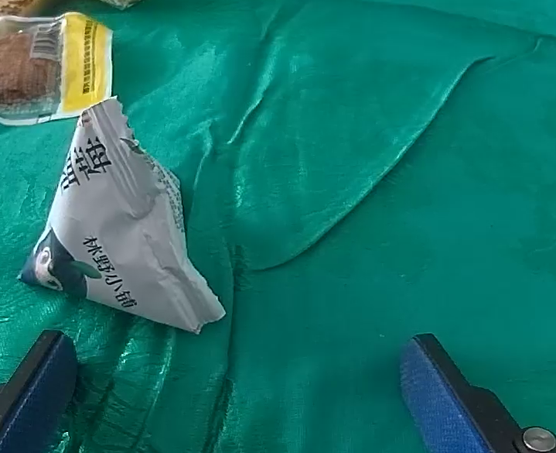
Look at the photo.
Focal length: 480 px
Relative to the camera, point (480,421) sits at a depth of 7.9 cm.
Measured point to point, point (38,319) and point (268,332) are 6.3 cm apart.
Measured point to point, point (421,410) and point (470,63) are 17.2 cm apart.
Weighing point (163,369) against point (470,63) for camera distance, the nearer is point (163,369).
